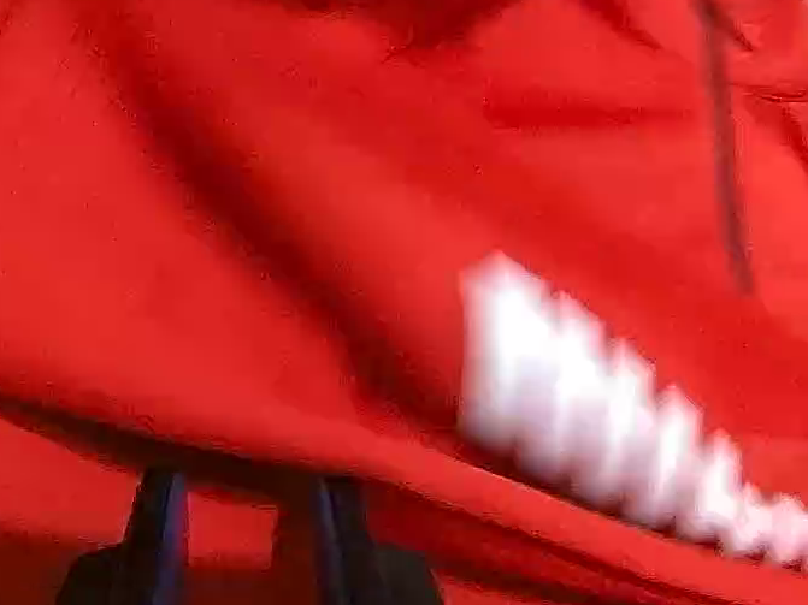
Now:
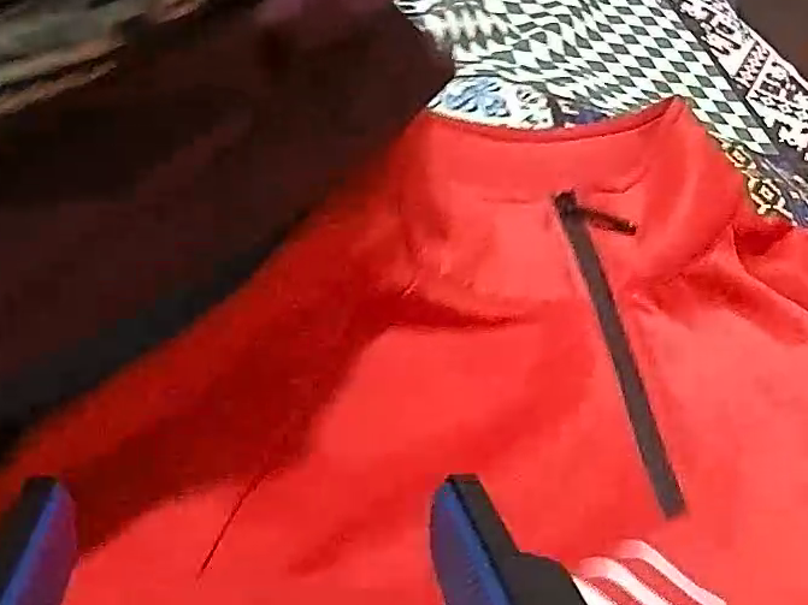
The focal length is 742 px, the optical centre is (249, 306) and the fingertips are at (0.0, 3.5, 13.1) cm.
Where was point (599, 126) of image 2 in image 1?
out of view
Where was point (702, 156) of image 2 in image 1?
out of view
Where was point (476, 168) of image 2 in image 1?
out of view
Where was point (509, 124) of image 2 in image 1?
out of view
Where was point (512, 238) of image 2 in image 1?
out of view
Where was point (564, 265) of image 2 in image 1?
[693, 36]
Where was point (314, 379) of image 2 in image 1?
out of view
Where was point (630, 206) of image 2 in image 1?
[750, 33]
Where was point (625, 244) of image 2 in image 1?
[739, 54]
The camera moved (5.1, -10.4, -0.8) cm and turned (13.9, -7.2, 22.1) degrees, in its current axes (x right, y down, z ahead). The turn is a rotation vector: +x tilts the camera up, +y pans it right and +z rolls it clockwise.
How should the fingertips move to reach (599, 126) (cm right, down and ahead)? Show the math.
In image 1: out of view, so can't triangulate
Estimated depth ≈ 31.0 cm
Right of the camera ≈ 16.3 cm
Down from the camera ≈ -8.3 cm
From the fingertips = (right, down, depth) - fingertips = (16.3, -8.3, 31.0) - (0.0, 3.5, 13.1) = (16.3, -11.8, 17.9) cm
Between the fingers? no
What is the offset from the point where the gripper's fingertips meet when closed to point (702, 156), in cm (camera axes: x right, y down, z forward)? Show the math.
In image 1: out of view, so can't triangulate
Estimated depth ≈ 27.2 cm
Right of the camera ≈ 19.6 cm
Down from the camera ≈ -6.4 cm
From the fingertips = (right, down, depth) - fingertips = (19.6, -6.4, 27.2) - (0.0, 3.5, 13.1) = (19.6, -9.9, 14.1) cm
Between the fingers? no
